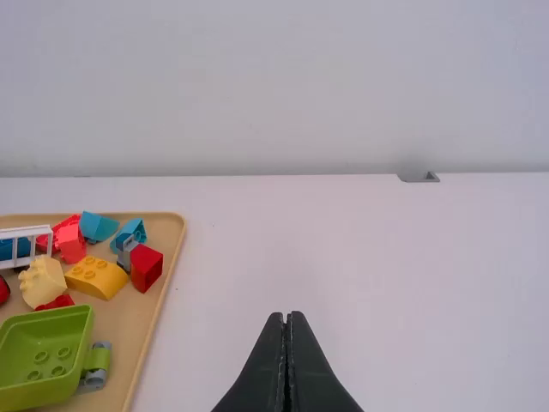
[request] Is the right half of the image free of the blue block @ (98,227)?
[reply] yes
[request] From the camera's perspective, if the gripper moves sideways to knock the blue block @ (98,227) aside, is the gripper side farthest from the blue block @ (98,227) its left or right?
[reply] right
[request] Would the camera flash's light be weaker by the time it reached the small green hollow block @ (45,343) than at the blue block @ (98,227)?
[reply] no
[request] In a left-right mirrored copy of this photo, which side shows the shallow tan tray @ (124,322), left or right?
[reply] right
[request] If this photo were printed as a transparency, would the shallow tan tray @ (124,322) appear on the left or right when viewed face-up?
[reply] left
